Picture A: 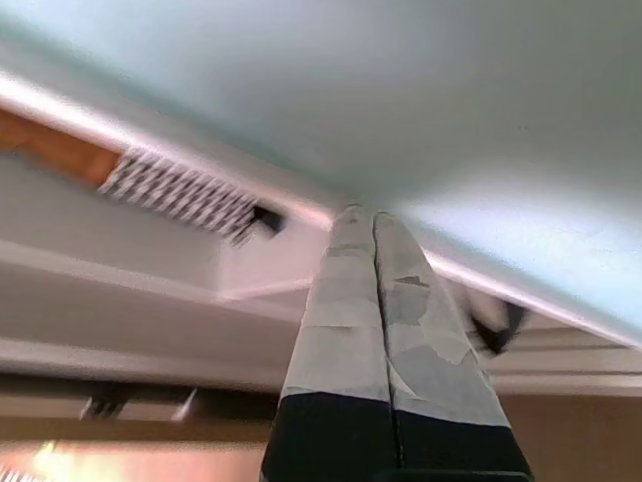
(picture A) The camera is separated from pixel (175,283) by 30 in.
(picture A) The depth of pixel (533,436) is 37 in.
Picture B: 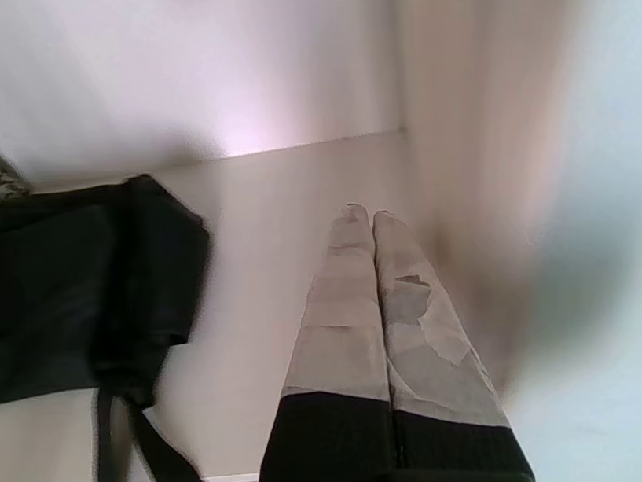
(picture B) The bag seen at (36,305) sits 21 in from the camera.
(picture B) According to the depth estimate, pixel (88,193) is 28 in from the camera.
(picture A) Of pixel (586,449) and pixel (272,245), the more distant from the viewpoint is pixel (586,449).
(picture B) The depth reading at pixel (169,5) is 25 in.
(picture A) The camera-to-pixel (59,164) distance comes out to 25 in.
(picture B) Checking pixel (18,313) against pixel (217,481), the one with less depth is pixel (217,481).
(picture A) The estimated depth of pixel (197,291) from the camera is 31 in.
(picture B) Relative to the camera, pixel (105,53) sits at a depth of 26 in.
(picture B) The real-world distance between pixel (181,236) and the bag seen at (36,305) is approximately 7 in.
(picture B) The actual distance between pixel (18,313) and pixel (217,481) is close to 12 in.
